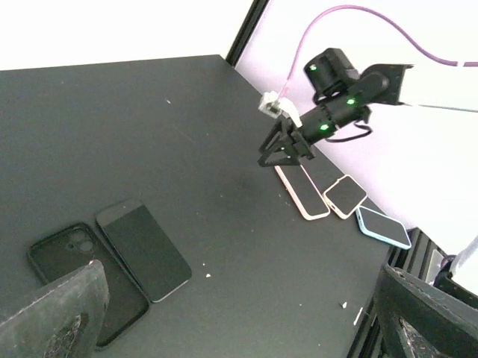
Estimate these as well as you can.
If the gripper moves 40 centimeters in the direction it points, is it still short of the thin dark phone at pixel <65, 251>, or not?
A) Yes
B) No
B)

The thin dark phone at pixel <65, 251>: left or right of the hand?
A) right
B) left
B)

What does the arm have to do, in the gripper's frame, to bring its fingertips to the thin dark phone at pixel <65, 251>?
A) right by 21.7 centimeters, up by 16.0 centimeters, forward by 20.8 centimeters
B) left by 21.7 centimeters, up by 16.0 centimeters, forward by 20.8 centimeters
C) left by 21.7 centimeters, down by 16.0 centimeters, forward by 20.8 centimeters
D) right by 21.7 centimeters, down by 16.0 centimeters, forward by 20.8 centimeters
C)

